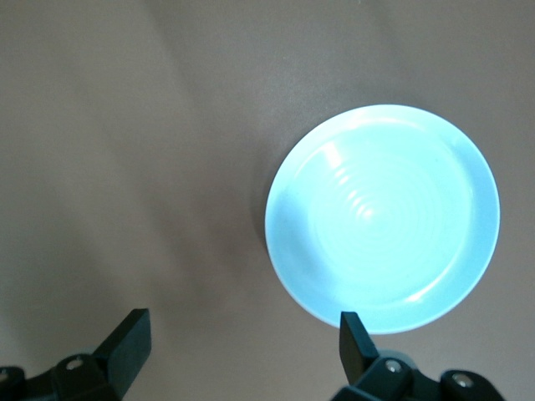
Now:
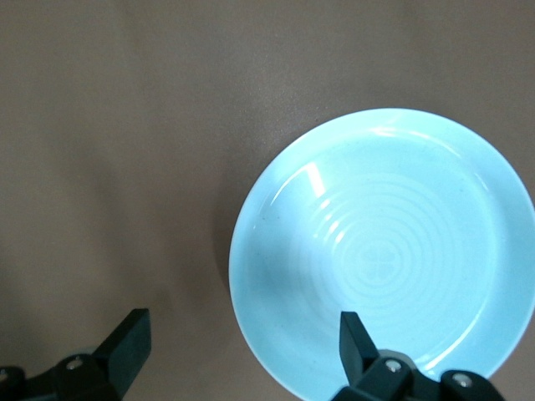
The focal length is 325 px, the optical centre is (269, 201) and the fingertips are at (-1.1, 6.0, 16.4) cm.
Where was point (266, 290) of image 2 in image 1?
[293, 246]
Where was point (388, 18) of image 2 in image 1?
[367, 32]
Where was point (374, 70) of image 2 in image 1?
[361, 74]
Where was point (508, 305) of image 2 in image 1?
[478, 244]
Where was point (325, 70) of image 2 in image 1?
[323, 79]
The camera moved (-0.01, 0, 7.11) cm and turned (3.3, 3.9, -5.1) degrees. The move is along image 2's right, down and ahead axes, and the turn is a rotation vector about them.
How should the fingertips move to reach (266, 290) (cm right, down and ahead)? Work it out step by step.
In image 1: (293, 246)
Lens distortion: small
Without the rotation = (293, 246) rotated by (-3.3, -3.9, 5.1) degrees = (266, 266)
Shift in y = 266 - 290 = -24 px
Pixels from centre = 266 - 201 = 65 px
Depth = (focal length * move down - pixels from centre * move ahead) / shift = (325 * 0 - 65 * 7.11) / (-24) = (0 - 462.15) / (-24) = -462.15 / (-24) = 19.3 cm
Right of the camera = (x - centre x) * depth / focal length = (266 - 269) * 19.3 / 325 = -0.2 cm
Down from the camera = (y - centre y) * depth / focal length = (290 - 201) * 19.3 / 325 = 5.3 cm
From the fingertips = (right, down, depth) - fingertips = (-0.2, 5.3, 19.3) - (-1.1, 6.0, 16.4) = (0.9, -0.7, 2.9) cm
Would the fingertips close on that exact spot? no
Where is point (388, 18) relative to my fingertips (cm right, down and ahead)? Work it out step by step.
In image 1: (367, 32)
Lens distortion: small
Without the rotation = (367, 32) rotated by (-3.3, -3.9, 5.1) degrees = (354, 66)
Shift in y = 66 - 18 = 48 px
Pixels from centre = 66 - 201 = -135 px
Depth = (focal length * move down - pixels from centre * move ahead) / shift = (325 * 0 - (-135) * 7.11) / 48 = (0 - (-959.85)) / 48 = 959.85 / 48 = 20.0 cm
Right of the camera: about 7.4 cm
Down from the camera: about -11.4 cm
From the fingertips = (right, down, depth) - fingertips = (7.4, -11.4, 20.0) - (-1.1, 6.0, 16.4) = (8.5, -17.4, 3.6) cm
Would the fingertips close on that exact spot? no
